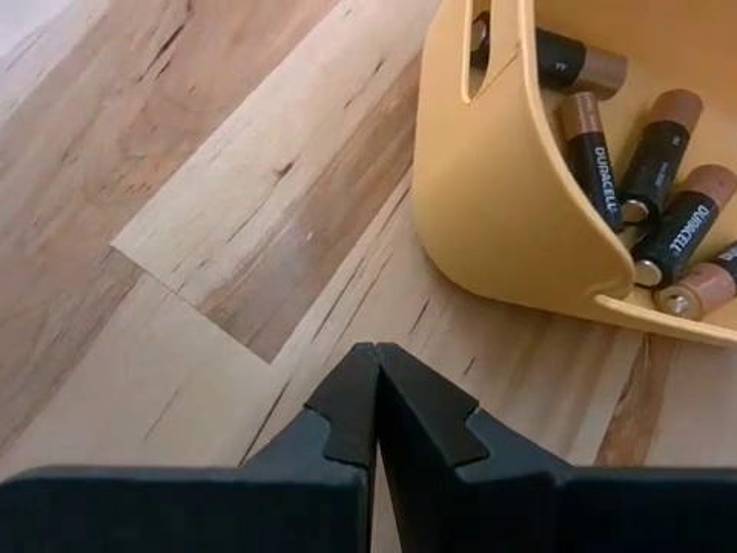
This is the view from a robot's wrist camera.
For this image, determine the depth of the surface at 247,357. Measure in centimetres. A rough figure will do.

11 cm

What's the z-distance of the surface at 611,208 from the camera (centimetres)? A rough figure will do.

14 cm

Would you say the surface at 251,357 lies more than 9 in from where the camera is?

no

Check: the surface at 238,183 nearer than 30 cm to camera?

yes

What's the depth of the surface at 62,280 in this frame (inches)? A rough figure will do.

4 in

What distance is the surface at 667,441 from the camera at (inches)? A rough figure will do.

6 in

